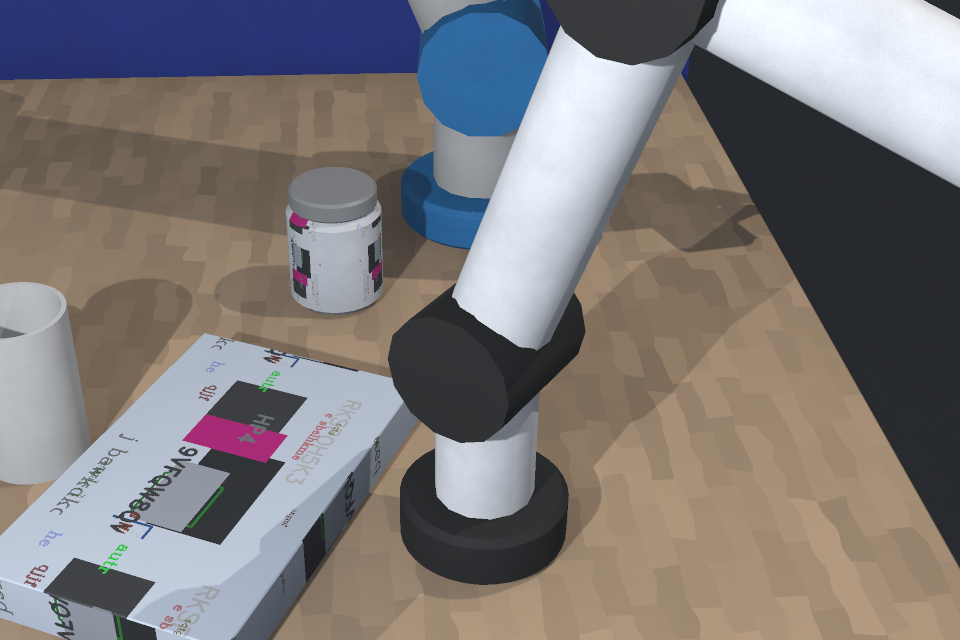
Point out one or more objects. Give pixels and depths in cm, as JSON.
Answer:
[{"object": "jar", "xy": [334, 240], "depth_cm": 95.4}]

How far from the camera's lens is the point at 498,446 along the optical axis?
0.73m

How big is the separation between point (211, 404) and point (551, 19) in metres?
0.69

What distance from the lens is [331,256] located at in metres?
0.96

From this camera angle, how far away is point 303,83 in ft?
4.47

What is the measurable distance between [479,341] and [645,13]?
0.20 meters

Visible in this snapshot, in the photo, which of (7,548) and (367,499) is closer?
(7,548)

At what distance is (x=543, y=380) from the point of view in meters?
0.71

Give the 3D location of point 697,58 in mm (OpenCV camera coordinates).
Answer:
(637, -766, 3867)

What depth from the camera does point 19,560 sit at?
72.2 centimetres

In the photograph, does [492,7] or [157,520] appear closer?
[157,520]

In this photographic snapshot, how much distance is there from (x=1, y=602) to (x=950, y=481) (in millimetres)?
1886

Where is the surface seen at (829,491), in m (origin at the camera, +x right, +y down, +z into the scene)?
(0.221, 0.108, 0.835)

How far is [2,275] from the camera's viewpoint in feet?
3.39

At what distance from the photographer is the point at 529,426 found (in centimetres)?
73.4

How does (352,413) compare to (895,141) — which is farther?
(352,413)

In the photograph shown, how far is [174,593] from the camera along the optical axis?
704 millimetres

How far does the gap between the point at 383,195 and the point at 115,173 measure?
0.802 feet
